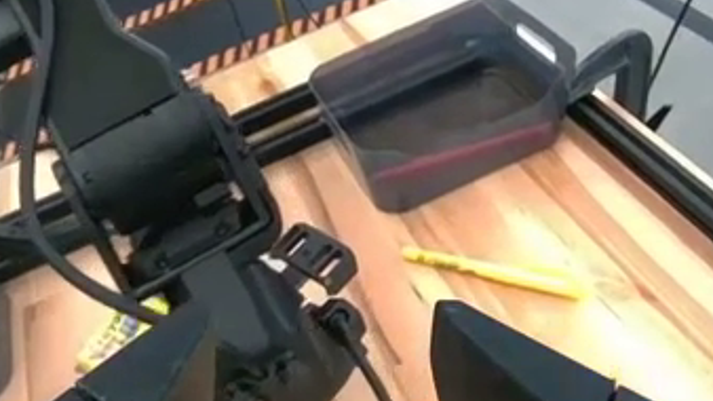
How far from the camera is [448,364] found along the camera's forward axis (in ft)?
0.334

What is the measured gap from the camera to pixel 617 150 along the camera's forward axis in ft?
1.970

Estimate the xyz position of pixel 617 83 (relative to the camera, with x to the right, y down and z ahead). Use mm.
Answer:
(232, -105, 652)

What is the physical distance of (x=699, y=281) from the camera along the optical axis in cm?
50.9

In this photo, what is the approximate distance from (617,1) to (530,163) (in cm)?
181.9

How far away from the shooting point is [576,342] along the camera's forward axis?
49.2 centimetres

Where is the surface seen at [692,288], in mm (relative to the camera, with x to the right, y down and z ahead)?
(231, 61, 506)

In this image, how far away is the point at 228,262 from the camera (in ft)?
0.987

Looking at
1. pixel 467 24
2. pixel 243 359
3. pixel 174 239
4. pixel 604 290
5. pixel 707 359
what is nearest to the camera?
pixel 243 359

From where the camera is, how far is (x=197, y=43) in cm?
244.3

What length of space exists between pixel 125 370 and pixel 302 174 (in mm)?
582

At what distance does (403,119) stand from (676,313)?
29.6 cm

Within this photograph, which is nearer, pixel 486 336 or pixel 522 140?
pixel 486 336

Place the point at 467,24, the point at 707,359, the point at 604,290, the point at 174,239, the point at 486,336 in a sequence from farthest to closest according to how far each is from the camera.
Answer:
the point at 467,24 > the point at 604,290 > the point at 707,359 > the point at 174,239 > the point at 486,336

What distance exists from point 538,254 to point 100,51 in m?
0.374

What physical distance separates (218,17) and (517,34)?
206.4cm

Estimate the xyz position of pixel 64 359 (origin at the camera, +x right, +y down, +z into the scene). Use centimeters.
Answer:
(-24.7, 13.5, 55.2)

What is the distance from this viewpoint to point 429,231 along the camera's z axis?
1.910 ft

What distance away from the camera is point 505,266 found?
54.1 cm

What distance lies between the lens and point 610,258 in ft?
1.750

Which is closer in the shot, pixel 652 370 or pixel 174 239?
pixel 174 239

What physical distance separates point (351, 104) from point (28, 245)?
0.334 metres

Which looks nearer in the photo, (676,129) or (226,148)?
(226,148)
